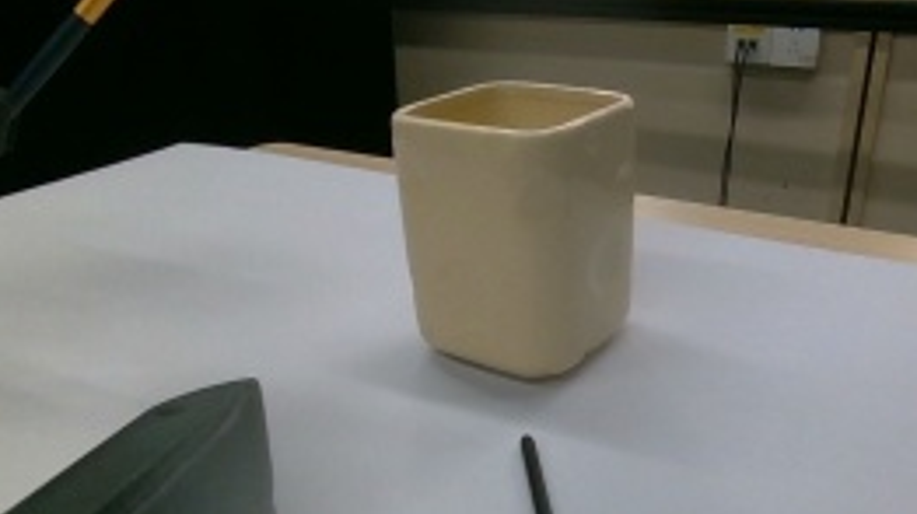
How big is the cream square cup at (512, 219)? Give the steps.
True size: about 13.8 cm
Edge pixels: (512, 82), (512, 375)
Apparent size = 375 - 82 = 293 px
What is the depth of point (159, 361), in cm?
35.7
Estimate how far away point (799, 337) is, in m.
0.365
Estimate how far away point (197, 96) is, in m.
1.152
